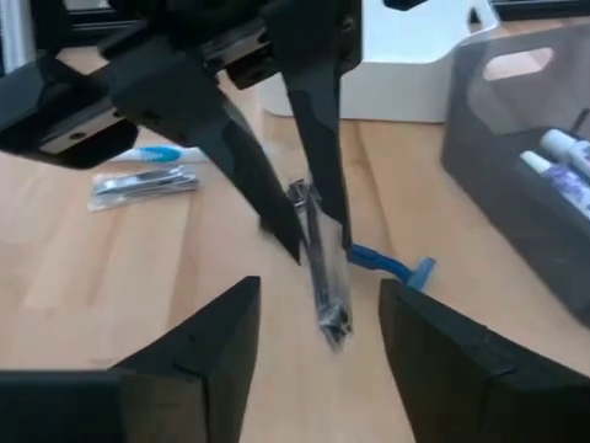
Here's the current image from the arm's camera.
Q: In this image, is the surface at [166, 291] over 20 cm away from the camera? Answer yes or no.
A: Yes
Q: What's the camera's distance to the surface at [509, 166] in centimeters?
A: 23.9 cm
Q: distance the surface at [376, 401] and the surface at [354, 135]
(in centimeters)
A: 21.9 cm
